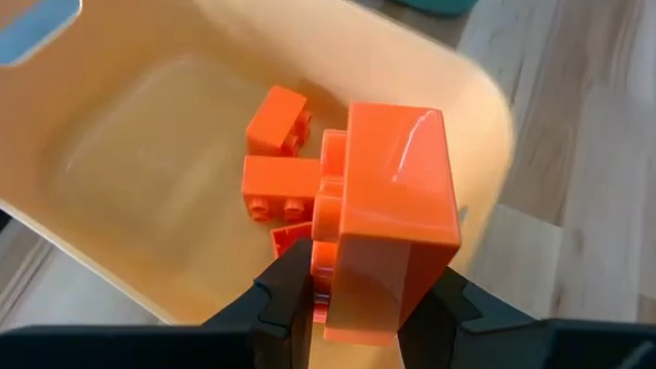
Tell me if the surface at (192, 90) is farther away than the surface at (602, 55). nope
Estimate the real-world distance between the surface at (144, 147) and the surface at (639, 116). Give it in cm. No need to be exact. 31
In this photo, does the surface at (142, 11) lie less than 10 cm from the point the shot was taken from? nope
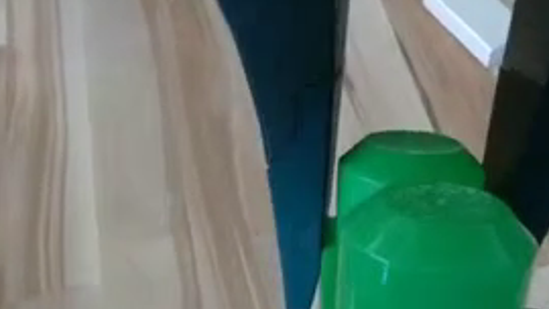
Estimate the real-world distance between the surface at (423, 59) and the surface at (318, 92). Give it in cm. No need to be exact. 27
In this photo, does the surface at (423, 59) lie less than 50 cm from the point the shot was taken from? yep
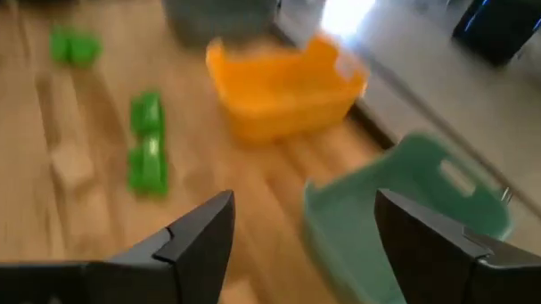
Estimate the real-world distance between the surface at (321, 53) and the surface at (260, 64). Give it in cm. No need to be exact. 10
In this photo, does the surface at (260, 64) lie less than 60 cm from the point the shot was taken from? yep
